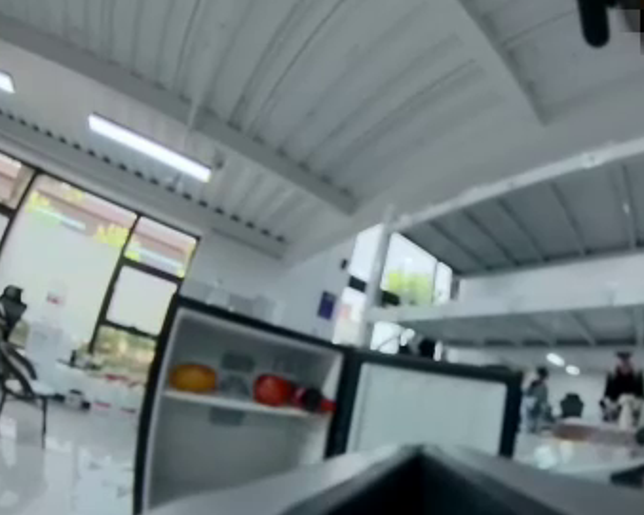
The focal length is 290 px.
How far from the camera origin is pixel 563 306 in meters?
0.51

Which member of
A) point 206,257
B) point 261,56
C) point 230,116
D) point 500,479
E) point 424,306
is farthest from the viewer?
point 206,257

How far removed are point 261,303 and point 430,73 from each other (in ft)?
10.71

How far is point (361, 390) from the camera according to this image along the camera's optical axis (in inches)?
23.68

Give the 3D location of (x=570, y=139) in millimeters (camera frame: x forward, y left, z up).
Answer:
(1210, -1349, 758)

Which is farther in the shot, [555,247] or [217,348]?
[555,247]

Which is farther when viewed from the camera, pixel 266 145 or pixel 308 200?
pixel 308 200

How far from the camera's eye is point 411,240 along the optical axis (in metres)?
1.36

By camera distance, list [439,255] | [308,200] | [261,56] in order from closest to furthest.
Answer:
[439,255] → [261,56] → [308,200]

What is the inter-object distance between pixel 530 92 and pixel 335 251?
400.3cm

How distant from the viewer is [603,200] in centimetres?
66.0

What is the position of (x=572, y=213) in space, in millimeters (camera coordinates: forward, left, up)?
(783, -881, 199)

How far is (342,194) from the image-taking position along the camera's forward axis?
117.48 inches

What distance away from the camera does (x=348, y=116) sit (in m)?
2.11

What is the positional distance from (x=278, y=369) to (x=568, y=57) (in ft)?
6.49

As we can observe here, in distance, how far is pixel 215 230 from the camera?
13.980 feet

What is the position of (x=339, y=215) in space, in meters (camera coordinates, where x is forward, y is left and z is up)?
(3.067, -0.171, 0.440)

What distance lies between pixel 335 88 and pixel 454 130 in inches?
34.47

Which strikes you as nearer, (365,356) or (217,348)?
(365,356)

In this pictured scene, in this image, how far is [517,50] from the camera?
1.16m

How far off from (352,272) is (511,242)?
407.4 centimetres

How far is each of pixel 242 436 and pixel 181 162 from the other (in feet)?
8.03

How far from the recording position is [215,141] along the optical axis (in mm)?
2473
